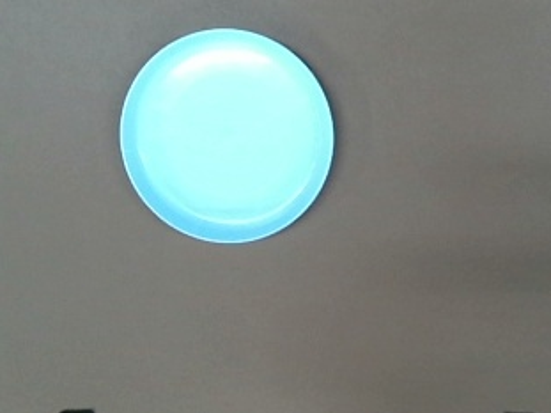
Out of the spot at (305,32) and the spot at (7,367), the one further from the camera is the spot at (7,367).
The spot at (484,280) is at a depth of 0.618 m.
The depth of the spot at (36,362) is 0.682 m.
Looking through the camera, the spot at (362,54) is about 0.594 m away.
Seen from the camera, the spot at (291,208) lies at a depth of 0.611 m.
